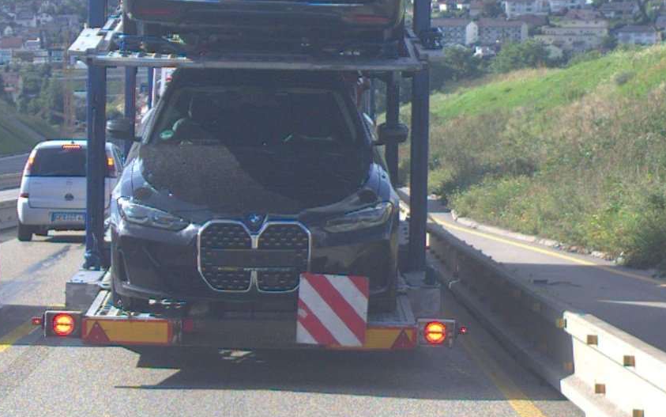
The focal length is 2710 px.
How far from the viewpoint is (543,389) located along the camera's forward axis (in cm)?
1681

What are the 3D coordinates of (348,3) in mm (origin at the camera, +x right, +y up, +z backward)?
(101, 1273, -16926)

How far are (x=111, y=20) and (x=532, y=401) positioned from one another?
525cm

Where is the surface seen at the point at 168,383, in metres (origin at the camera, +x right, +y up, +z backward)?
(-1.02, -1.08, -16.85)

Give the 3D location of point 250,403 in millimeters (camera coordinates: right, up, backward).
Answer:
(-478, -1129, -15809)

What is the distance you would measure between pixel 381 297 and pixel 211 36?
9.67 feet

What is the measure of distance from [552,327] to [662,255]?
1544 centimetres

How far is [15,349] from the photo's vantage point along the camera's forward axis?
63.8 feet

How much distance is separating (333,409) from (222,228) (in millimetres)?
1522

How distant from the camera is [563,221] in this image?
44251 millimetres

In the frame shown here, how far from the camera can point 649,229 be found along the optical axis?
120 feet

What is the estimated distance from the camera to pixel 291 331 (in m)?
16.6

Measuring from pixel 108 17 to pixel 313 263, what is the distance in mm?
4011

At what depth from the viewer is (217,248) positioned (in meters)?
16.3

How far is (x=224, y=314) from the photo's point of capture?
18051 mm

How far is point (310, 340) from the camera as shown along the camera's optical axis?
53.7ft

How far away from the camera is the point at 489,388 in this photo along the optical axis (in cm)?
1680
